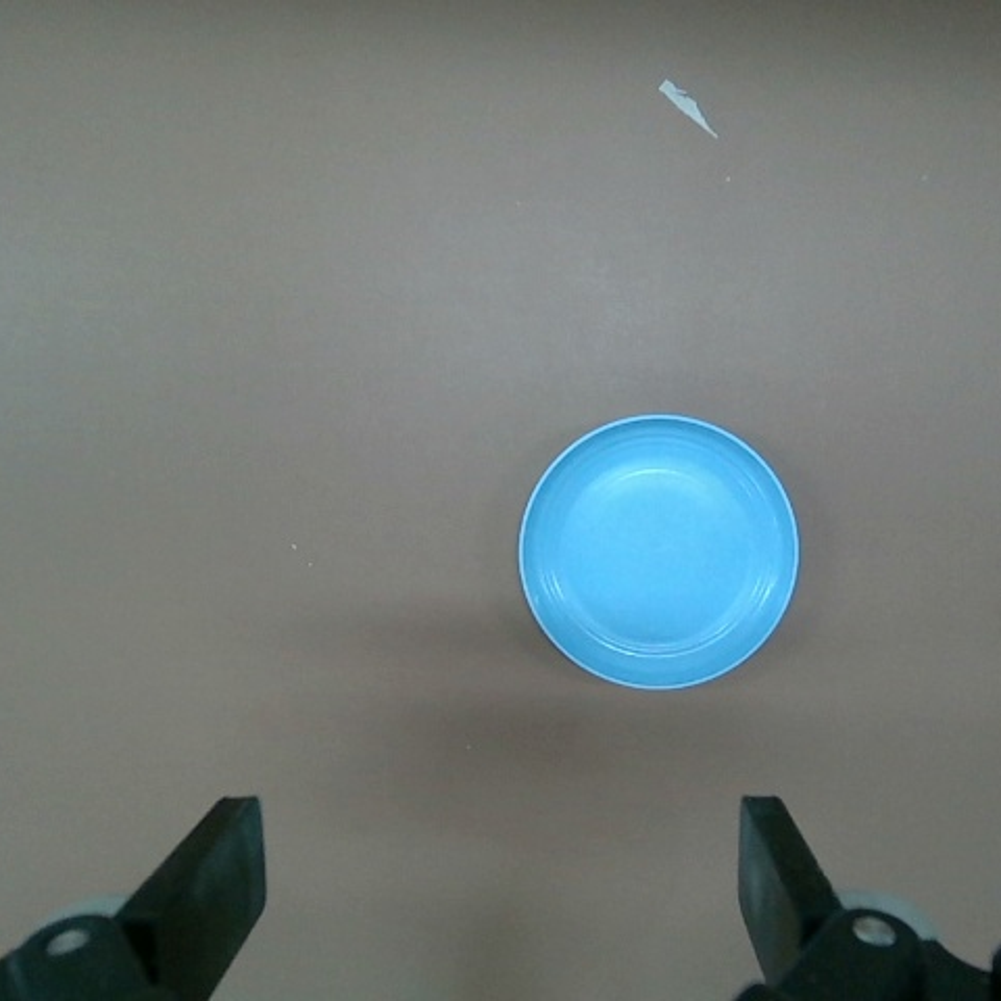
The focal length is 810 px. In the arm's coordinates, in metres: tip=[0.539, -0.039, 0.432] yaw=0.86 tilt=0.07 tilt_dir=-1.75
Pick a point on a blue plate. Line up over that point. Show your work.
Blue plate: at (657, 530)
Going straight down, the gripper lands at: (575, 522)
Offset right in the picture: about 0.060 m
Offset up in the picture: about -0.007 m
Picture right, in the arm's axes = (cos(yaw), sin(yaw)) = (cos(0.86), sin(0.86)) = (0.652, 0.758)
Picture up, in the arm's axes = (-sin(yaw), cos(yaw)) = (-0.758, 0.652)
Move = offset right * picture right + offset up * picture up = 0.060 * (0.652, 0.758) + (-0.007) * (-0.758, 0.652) = (0.044, 0.041) m
Target = tip + move = (0.539, -0.039) + (0.044, 0.041) = (0.583, 0.002) m
Length of the move = sqrt(0.044^2 + 0.041^2) = 0.060 m
Lined up before the move (within 0.02 m)? 0.060 >= 0.02, so no
